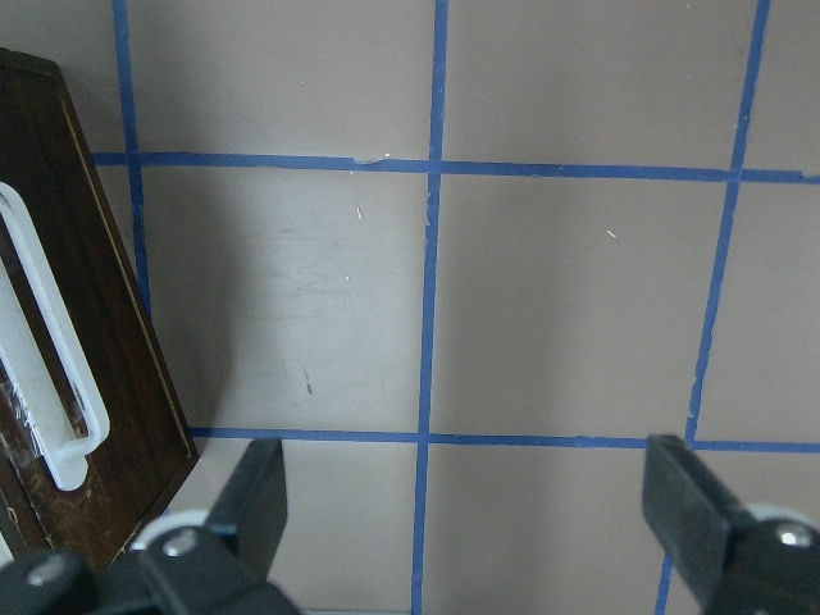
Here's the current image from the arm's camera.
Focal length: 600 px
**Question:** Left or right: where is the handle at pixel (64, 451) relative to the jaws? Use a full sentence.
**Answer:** In the photo, the handle at pixel (64, 451) is found to the left of the gripper.

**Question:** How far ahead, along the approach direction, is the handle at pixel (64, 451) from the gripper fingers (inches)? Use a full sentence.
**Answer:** The remaining forward travel before the fingers are even with the handle at pixel (64, 451) is 6.9 inches.

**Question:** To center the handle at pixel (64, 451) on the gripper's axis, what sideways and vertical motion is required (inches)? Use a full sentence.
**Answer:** It's 8.9 inches left and 3.4 inches down in the gripper's frame.

